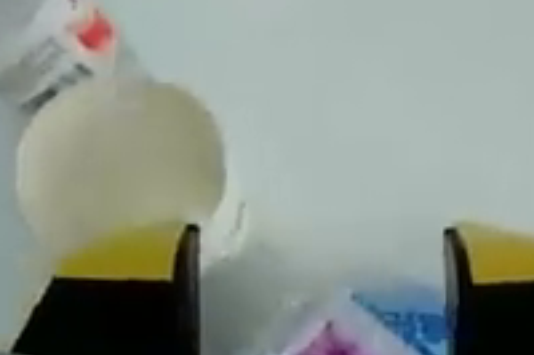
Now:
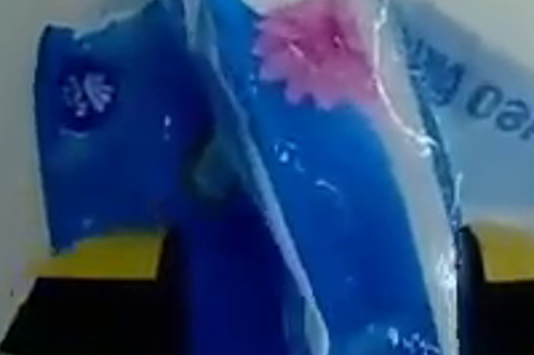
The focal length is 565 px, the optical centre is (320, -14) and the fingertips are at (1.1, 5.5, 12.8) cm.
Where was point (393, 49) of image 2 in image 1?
[391, 334]
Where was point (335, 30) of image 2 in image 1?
[342, 353]
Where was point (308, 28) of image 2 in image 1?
out of view
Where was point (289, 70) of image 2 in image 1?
out of view
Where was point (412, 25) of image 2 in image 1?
[396, 305]
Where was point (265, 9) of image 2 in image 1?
out of view
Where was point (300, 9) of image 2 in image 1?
[312, 349]
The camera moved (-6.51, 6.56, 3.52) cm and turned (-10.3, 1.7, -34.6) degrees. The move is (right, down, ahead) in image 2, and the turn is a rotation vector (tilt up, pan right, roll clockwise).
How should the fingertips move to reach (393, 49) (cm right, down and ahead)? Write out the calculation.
Same point in image 1: (391, 334)
Lens distortion: too large to triangulate
Depth: about 15.2 cm
Right of the camera = (x - centre x) * depth / focal length = (393 - 320) * 15.2 / 565 = 2.0 cm
Down from the camera = (y - centre y) * depth / focal length = (49 - (-14)) * 15.2 / 565 = 1.7 cm
Offset = (right, down, depth) - fingertips = (2.0, 1.7, 15.2) - (1.1, 5.5, 12.8) = (0.9, -3.8, 2.4) cm
Between the fingers? no
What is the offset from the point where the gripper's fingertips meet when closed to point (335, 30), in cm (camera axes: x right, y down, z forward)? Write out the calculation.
Same point in image 1: (342, 353)
Lens distortion: too large to triangulate
Depth: about 14.6 cm
Right of the camera = (x - centre x) * depth / focal length = (335 - 320) * 14.6 / 565 = 0.4 cm
Down from the camera = (y - centre y) * depth / focal length = (30 - (-14)) * 14.6 / 565 = 1.1 cm
Offset = (right, down, depth) - fingertips = (0.4, 1.1, 14.6) - (1.1, 5.5, 12.8) = (-0.7, -4.4, 1.8) cm
Between the fingers? no
